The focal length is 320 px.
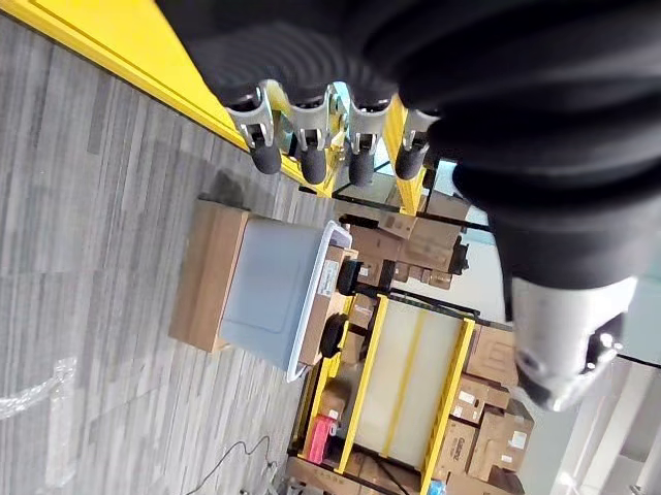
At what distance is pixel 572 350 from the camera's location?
0.098m

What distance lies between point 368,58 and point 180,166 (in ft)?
3.693

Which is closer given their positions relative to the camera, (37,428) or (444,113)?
(444,113)

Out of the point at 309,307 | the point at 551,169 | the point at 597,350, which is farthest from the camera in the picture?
the point at 309,307

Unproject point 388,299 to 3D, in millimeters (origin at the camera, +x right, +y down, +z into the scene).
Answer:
(434, 279, 2818)

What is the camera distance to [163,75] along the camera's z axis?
664 millimetres

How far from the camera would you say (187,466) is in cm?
153.6

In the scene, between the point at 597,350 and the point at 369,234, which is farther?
the point at 369,234

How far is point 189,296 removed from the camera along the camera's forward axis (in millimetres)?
1126

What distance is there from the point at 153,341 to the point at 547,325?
1.258m

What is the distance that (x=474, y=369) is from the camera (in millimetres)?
2719

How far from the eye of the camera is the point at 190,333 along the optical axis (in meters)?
1.123

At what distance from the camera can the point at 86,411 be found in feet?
3.061

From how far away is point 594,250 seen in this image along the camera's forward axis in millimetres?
72

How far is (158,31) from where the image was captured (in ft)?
2.048

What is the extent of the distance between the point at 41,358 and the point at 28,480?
13.16 inches

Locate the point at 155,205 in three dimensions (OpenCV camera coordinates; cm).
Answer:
(-55.5, -18.8, 97.9)

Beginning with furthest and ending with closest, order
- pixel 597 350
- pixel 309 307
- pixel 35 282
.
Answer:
pixel 309 307
pixel 35 282
pixel 597 350

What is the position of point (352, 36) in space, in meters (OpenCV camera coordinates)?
(0.003, -0.046, 0.064)

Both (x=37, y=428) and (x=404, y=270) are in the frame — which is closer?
(x=37, y=428)

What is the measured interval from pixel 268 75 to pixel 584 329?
4.37 inches

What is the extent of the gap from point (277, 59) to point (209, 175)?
3.982 ft

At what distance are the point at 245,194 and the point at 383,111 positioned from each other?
1.372m
